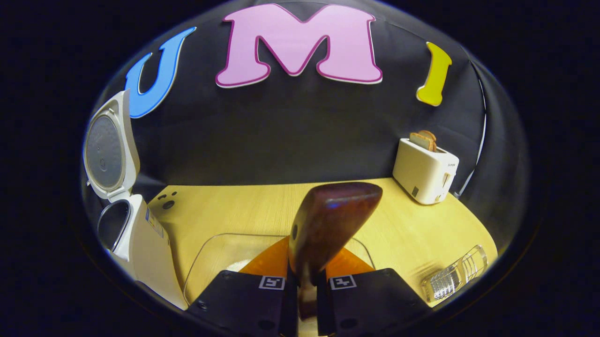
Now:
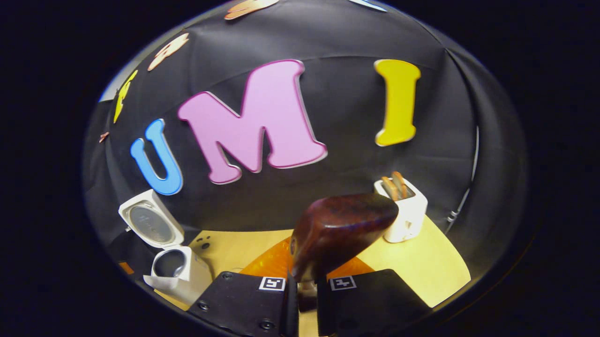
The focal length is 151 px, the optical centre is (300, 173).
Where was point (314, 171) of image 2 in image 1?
[357, 98]
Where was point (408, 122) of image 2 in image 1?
[439, 91]
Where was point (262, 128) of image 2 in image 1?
[325, 36]
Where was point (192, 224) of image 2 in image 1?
[156, 176]
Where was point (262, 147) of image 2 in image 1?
[315, 52]
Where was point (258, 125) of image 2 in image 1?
[321, 33]
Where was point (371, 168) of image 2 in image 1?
[402, 120]
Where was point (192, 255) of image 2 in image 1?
[145, 207]
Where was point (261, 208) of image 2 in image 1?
[269, 143]
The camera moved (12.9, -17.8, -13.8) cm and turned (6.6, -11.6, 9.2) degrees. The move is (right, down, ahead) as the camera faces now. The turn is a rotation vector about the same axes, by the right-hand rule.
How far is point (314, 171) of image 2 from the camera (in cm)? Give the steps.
In image 1: (357, 98)
Lens distortion: too large to triangulate
Depth by eye ≈ 42.6 cm
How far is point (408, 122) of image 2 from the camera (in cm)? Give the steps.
In image 1: (439, 91)
Lens distortion: too large to triangulate
Depth by eye ≈ 34.3 cm
